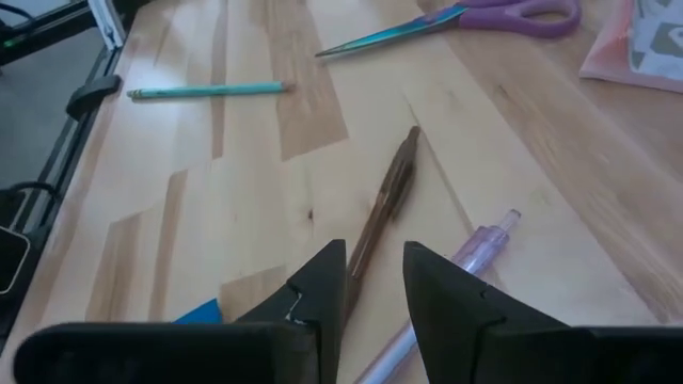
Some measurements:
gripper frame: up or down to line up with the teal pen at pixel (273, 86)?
up
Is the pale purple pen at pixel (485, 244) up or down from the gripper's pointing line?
down
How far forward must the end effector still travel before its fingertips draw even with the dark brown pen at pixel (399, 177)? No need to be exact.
8 cm
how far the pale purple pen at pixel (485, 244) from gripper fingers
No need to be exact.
7 cm
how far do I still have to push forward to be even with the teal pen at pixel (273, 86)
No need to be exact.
19 cm
